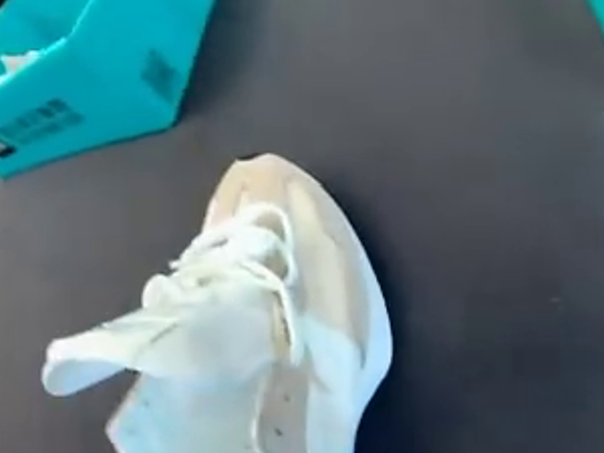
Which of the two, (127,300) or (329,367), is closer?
(329,367)

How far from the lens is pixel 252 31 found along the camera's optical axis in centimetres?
41.5

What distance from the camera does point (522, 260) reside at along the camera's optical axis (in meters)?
0.234

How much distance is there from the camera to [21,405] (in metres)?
0.337

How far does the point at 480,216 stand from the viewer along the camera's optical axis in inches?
10.02

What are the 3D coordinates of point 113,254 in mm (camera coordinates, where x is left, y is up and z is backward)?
(170, -22, -360)

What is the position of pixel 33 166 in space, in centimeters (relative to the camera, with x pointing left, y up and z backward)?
(35.1, 10.0, -48.9)

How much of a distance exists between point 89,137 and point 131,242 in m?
0.152

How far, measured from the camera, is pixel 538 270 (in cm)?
22.7

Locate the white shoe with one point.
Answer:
[256,375]

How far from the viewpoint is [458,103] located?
0.293m

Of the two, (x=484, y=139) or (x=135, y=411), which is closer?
(x=135, y=411)

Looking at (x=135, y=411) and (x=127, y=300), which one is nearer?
(x=135, y=411)

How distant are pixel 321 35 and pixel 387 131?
0.444ft

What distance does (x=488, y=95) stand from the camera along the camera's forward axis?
0.286m

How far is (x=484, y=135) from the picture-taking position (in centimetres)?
27.5

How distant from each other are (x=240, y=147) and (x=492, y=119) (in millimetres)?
201

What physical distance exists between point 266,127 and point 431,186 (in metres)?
0.145
